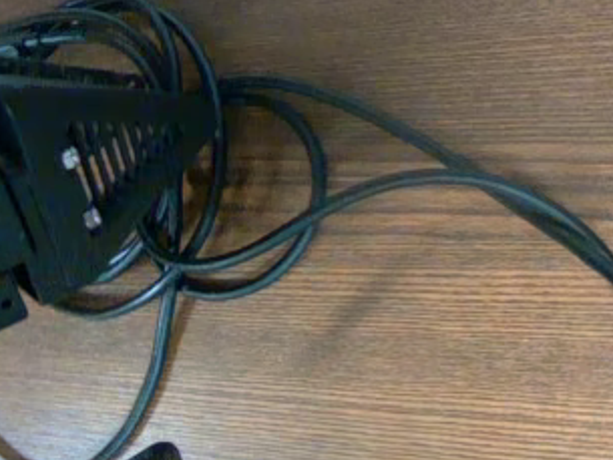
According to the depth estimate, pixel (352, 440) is 26 cm from the camera.
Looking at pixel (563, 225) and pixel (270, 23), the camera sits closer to pixel (563, 225).
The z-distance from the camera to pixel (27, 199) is 21 cm.
